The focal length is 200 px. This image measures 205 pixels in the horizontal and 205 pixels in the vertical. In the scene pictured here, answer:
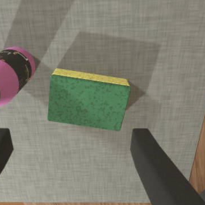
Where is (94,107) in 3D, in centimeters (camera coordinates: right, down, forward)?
(-1.0, 0.6, 22.0)

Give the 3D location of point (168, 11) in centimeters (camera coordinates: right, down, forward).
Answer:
(6.6, -9.2, 21.0)

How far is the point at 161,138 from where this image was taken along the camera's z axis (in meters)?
0.277

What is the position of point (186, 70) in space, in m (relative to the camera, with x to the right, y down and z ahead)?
(0.095, -0.037, 0.238)

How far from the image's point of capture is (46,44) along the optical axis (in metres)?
0.218

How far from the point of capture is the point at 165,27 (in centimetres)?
21.7

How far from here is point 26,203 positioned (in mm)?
326

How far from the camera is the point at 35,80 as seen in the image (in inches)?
9.24

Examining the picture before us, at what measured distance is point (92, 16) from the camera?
20.9cm

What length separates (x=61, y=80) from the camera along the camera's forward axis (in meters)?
0.205

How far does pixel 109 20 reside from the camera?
21.1 cm

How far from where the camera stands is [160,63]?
23.3cm
